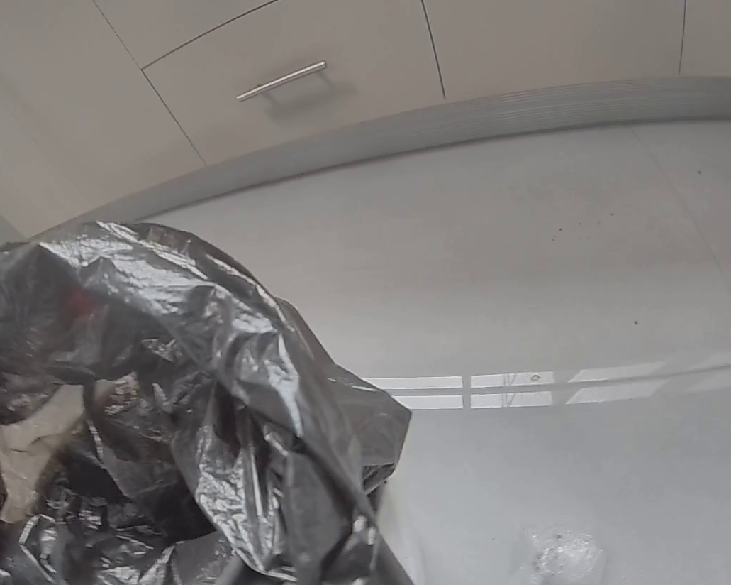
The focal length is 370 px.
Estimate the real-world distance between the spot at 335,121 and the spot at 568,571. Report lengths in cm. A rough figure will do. 65
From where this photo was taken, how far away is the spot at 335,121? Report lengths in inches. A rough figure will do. 23
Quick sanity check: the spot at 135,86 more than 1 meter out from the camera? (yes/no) No.
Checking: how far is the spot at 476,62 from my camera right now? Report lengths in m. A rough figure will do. 0.48
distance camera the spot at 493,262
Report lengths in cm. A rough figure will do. 48
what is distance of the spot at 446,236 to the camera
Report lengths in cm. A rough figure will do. 53
